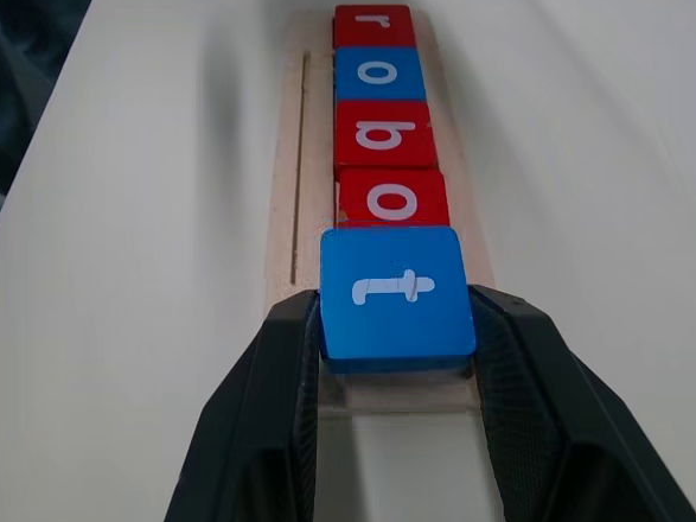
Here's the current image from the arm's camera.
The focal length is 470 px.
Query: Please tell me the depth of pixel (627, 434) as seen from the camera. Answer in centimeters.
Result: 6.0 cm
Query: How long would a straight line from pixel (502, 58) to the wooden tray at pixel (287, 189) be in centimeters?
Result: 11.5 cm
Query: Estimate the distance between the camera and pixel (502, 58). Answer in centimeters.
Result: 19.3 cm
Query: Please tell me whether the wooden tray at pixel (287, 189) or pixel (63, 89) is farther from the camera.
Result: Pixel (63, 89)
Query: please estimate depth for pixel (541, 347)
Answer in centimeters.
Result: 7.0 cm
Query: What margin of depth does pixel (506, 134) have over pixel (420, 494) in centimeters?
Result: 6.6 cm
